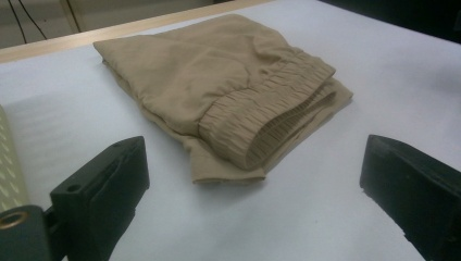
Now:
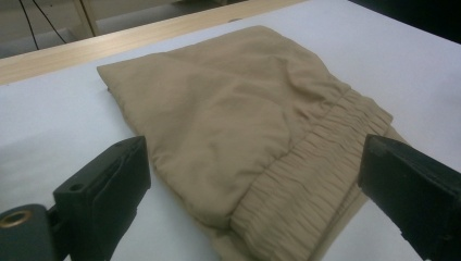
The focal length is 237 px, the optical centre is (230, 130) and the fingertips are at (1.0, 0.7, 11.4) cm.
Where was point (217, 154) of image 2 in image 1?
[191, 90]
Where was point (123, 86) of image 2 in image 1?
[116, 52]
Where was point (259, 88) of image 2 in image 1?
[228, 54]
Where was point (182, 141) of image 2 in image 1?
[164, 88]
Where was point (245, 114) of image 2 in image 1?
[215, 69]
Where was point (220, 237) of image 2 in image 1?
[190, 139]
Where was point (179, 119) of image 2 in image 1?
[162, 75]
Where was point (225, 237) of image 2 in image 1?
[195, 139]
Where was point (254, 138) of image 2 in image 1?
[220, 78]
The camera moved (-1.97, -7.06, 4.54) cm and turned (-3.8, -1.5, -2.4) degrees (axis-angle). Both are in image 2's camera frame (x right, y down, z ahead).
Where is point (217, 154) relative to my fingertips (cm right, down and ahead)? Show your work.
Same point in image 1: (191, 90)
Lens distortion: small
Without the rotation = (191, 90) rotated by (3.8, 1.5, 2.4) degrees = (199, 72)
Disparity in y = 72 - 154 = -82 px
Pixels from centre = 72 - 130 = -58 px
Depth = (focal length * move down - pixels from centre * move ahead) / disparity = (237 * (-7.06) - (-58) * 4.54) / (-82) = (-1673.22 - (-263.32)) / (-82) = -1409.9 / (-82) = 17.2 cm
Right of the camera = (x - centre x) * depth / focal length = (217 - 230) * 17.2 / 237 = -0.9 cm
Down from the camera = (y - centre y) * depth / focal length = (154 - 130) * 17.2 / 237 = 1.7 cm
From the fingertips = (right, down, depth) - fingertips = (-0.9, 1.7, 17.2) - (1.0, 0.7, 11.4) = (-1.9, 1.0, 5.8) cm
If I closed now, would that point be between the fingertips? no
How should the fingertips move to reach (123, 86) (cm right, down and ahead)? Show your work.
Same point in image 1: (116, 52)
Lens distortion: small
Without the rotation = (116, 52) rotated by (3.8, 1.5, 2.4) degrees = (125, 31)
Disparity in y = 31 - 86 = -55 px
Pixels from centre = 31 - 130 = -99 px
Depth = (focal length * move down - pixels from centre * move ahead) / disparity = (237 * (-7.06) - (-99) * 4.54) / (-55) = (-1673.22 - (-449.46)) / (-55) = -1223.76 / (-55) = 22.3 cm
Right of the camera = (x - centre x) * depth / focal length = (123 - 230) * 22.3 / 237 = -10.1 cm
Down from the camera = (y - centre y) * depth / focal length = (86 - 130) * 22.3 / 237 = -4.1 cm
From the fingertips = (right, down, depth) - fingertips = (-10.1, -4.1, 22.3) - (1.0, 0.7, 11.4) = (-11.1, -4.8, 10.9) cm
If I closed now, would that point be between the fingertips? no
